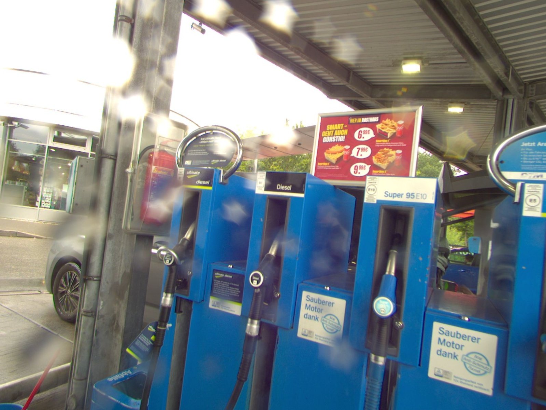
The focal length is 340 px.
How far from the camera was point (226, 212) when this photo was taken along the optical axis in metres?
1.43

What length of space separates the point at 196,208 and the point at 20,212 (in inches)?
574

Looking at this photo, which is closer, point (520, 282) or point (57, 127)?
point (520, 282)

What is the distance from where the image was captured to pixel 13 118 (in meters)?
12.3

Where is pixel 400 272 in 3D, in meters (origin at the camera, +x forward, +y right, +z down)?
(2.26, 0.84, 0.43)

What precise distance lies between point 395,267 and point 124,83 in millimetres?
2054

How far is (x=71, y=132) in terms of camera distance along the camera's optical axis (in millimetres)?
13039

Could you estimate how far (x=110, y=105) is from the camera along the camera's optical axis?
6.61ft

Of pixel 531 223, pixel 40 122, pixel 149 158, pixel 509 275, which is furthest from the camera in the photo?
pixel 40 122

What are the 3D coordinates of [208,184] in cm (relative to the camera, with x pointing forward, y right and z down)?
(138, -27, -8)

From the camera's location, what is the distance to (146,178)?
1.87 meters

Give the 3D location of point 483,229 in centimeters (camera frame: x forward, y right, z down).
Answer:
(264, 160, 18)

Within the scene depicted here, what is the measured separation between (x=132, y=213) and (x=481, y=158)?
15.7m

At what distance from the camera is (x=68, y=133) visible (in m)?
13.0

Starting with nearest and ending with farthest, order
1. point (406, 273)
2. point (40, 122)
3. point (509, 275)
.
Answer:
point (509, 275), point (406, 273), point (40, 122)

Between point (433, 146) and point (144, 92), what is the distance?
1593 millimetres

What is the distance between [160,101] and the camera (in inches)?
76.9

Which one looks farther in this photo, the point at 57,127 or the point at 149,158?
the point at 57,127

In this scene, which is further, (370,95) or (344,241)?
(344,241)

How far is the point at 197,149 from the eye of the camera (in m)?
1.38

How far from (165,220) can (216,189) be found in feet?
1.70

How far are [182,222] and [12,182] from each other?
15.0 metres

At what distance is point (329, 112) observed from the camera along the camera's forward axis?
4.33 ft
